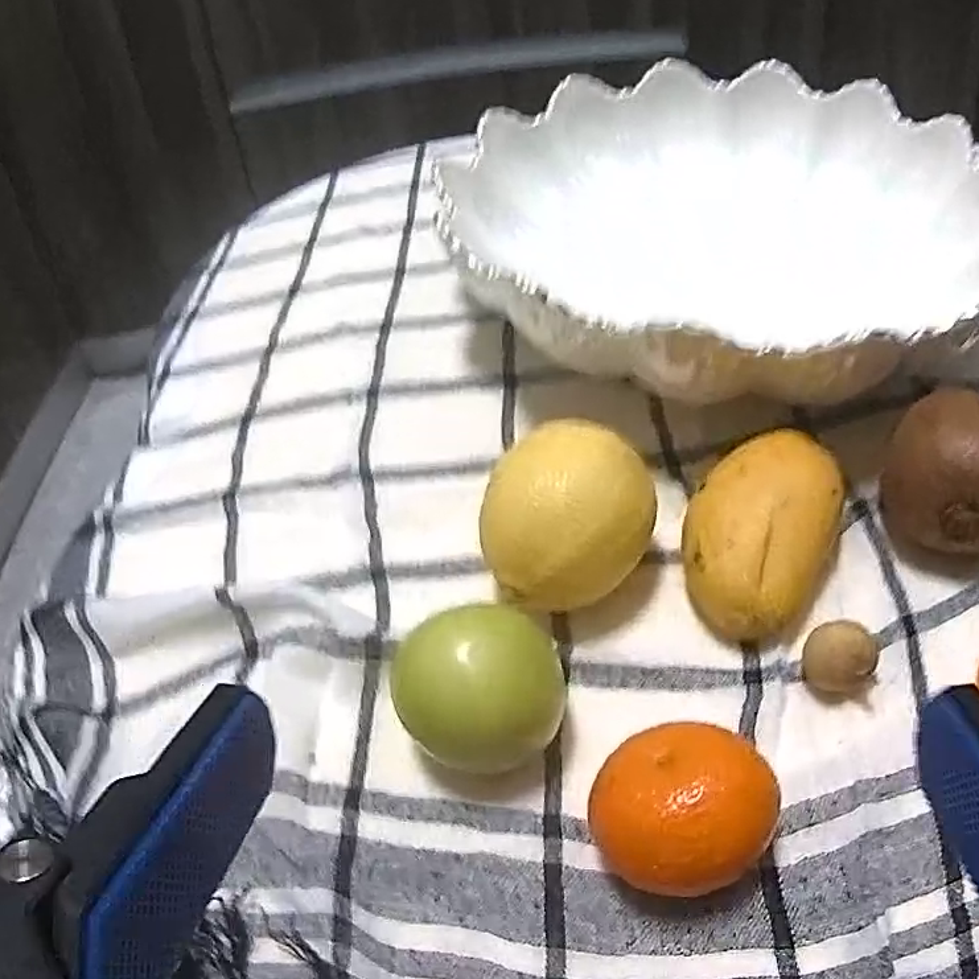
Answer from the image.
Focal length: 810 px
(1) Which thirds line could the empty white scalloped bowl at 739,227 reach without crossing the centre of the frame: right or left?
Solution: right
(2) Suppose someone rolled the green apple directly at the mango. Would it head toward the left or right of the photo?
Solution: right
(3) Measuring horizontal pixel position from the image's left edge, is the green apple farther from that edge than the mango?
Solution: no
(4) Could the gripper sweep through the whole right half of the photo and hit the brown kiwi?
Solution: yes
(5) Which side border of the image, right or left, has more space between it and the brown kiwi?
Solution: left
